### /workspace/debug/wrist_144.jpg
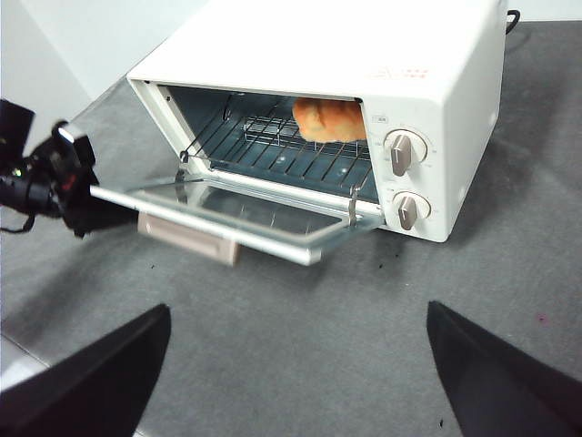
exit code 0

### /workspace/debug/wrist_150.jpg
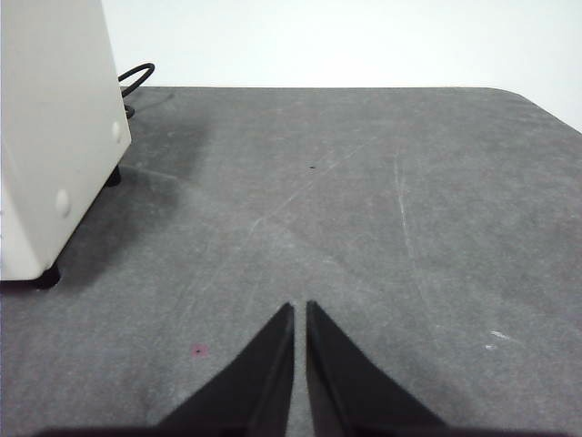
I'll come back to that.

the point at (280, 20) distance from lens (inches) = 24.9
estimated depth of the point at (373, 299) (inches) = 11.4
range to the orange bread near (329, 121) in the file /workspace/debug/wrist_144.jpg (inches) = 15.9
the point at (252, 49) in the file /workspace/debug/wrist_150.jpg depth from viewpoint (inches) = 25.7
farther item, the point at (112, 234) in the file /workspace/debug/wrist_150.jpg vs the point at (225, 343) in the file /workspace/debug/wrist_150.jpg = point at (112, 234) in the file /workspace/debug/wrist_150.jpg
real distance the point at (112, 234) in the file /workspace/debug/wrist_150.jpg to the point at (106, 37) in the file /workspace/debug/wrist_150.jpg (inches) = 6.7
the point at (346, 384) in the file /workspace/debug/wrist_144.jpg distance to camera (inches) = 15.2
